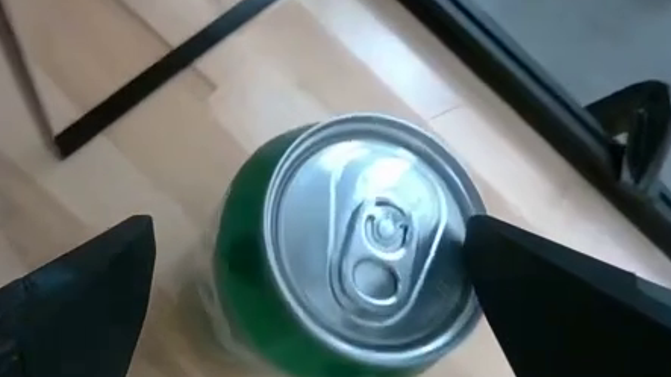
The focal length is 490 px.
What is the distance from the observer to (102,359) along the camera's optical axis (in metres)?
0.08

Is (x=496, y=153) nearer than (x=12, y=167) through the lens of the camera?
No

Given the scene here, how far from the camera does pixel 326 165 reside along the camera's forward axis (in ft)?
0.34

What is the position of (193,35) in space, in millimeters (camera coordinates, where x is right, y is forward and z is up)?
(-71, 235, 76)

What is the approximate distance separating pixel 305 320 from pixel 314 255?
0.01 m

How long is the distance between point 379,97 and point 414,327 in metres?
0.18

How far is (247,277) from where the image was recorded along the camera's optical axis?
0.10m

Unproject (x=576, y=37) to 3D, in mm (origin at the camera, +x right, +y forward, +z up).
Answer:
(775, 1661, 494)

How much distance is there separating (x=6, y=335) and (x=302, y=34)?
0.751ft

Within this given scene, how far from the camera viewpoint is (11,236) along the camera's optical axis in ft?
0.59

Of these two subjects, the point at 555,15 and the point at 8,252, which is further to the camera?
the point at 555,15

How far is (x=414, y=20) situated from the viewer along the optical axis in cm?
29.1

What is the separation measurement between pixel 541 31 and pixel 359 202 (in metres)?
1.71

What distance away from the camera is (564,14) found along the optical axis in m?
1.67

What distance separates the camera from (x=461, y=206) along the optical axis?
11.5cm

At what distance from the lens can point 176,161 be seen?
8.46 inches

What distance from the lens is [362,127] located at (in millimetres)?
110

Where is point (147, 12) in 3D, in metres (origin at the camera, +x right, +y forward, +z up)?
(-0.093, 0.229, 0.087)

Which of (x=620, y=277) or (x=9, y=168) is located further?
(x=9, y=168)

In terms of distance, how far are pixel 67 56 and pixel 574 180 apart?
0.28m

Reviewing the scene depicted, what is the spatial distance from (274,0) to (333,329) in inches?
8.27

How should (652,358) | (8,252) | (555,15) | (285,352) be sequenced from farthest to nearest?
(555,15), (8,252), (285,352), (652,358)

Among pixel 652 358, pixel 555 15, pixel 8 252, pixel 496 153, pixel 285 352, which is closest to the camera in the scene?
pixel 652 358
